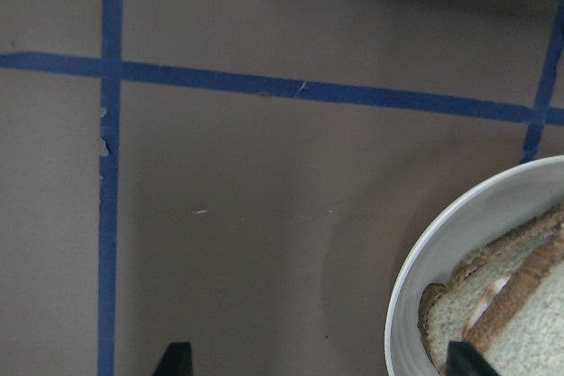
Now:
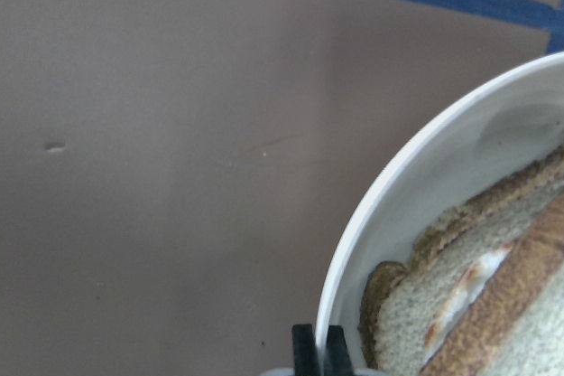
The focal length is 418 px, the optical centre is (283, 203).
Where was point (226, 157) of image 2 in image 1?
[308, 213]
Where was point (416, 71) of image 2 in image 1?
[433, 154]
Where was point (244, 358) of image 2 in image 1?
[317, 344]
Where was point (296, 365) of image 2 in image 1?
on the gripper
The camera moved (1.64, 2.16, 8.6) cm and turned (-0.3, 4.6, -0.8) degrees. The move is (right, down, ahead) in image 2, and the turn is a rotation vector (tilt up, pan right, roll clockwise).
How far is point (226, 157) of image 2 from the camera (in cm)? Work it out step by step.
In image 1: (308, 213)
Lens distortion: small
Corrected for the turn = (308, 213) rotated by (0.3, -4.6, 0.8) degrees = (274, 211)
Disparity in y = 211 - 157 = 54 px
Pixels from centre = 211 - 203 = 8 px
Depth = (focal length × move down - pixels from centre × move ahead) / disparity = (418 × 2.16 - 8 × 8.6) / 54 = (902.88 - 68.8) / 54 = 834.08 / 54 = 15.4 cm
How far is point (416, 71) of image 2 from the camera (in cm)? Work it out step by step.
In image 1: (433, 154)
Lens distortion: small
Corrected for the turn = (433, 154) rotated by (0.3, -4.6, 0.8) degrees = (397, 155)
Disparity in y = 155 - 71 = 84 px
Pixels from centre = 155 - 203 = -48 px
Depth = (focal length × move down - pixels from centre × move ahead) / disparity = (418 × 2.16 - (-48) × 8.6) / 84 = (902.88 - (-412.8)) / 84 = 1315.68 / 84 = 15.7 cm
